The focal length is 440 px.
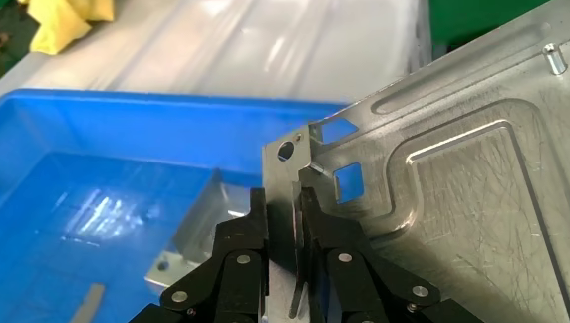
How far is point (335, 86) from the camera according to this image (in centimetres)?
45.6

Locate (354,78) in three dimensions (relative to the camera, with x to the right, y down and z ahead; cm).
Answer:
(6.9, -8.4, 45.4)

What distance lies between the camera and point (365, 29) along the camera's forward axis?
20.28 inches

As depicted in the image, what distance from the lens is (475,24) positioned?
1.484m

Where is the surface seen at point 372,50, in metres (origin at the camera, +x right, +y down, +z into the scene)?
(0.092, -0.118, 0.481)

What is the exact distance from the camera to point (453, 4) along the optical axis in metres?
1.454

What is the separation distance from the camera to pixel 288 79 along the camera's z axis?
489 millimetres

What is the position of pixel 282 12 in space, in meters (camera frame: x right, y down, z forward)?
(-0.005, -0.197, 0.591)

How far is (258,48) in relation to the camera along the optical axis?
1.804ft

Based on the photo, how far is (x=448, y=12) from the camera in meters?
1.471

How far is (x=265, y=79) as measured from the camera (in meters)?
0.501

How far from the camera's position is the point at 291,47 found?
20.78 inches
